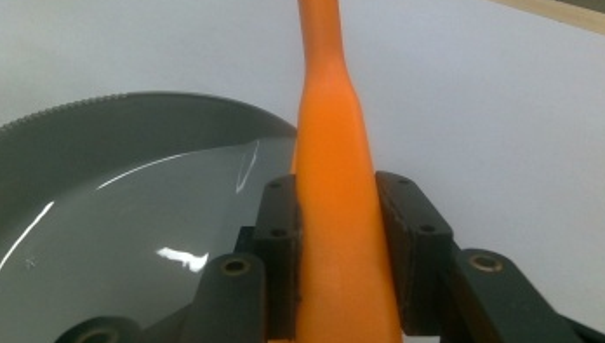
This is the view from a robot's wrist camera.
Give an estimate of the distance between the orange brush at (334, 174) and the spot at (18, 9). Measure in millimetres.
351 millimetres
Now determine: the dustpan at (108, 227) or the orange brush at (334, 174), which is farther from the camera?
the dustpan
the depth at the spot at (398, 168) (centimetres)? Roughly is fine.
20 centimetres
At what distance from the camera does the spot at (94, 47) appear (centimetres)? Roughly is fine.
28 centimetres
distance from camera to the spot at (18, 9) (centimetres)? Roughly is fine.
32 centimetres
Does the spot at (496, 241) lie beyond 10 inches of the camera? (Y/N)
N
